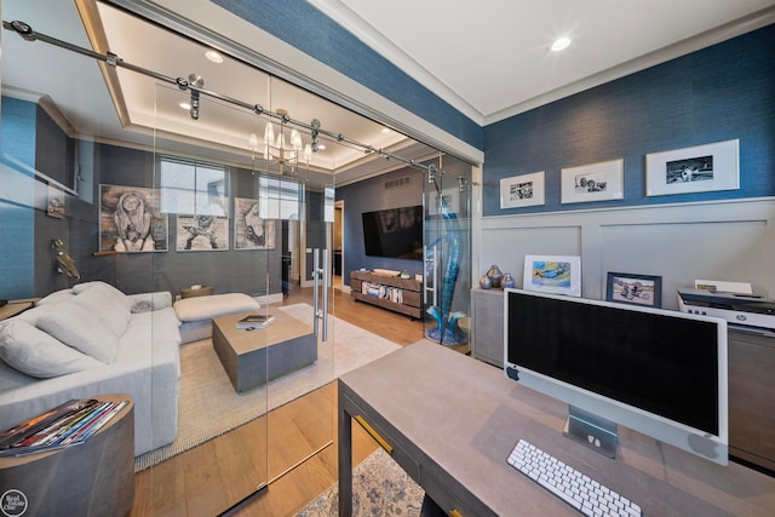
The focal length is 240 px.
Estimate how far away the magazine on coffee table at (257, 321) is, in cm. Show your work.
Edges: (237, 323), (273, 320)
True span ≈ 35.8 cm
Apparent span = √((273 − 237)² + (323 − 320)²) = 36 px
Distance = focal length × true span / apparent span = 240 × 35.8 / 36 = 238.7 cm
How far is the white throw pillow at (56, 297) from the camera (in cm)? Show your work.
Edges: (36, 302), (73, 292)
True span ≈ 18.8 cm
Apparent span = √((73 − 36)² + (302 − 292)²) = 38 px
Distance = focal length × true span / apparent span = 240 × 18.8 / 38 = 118.7 cm
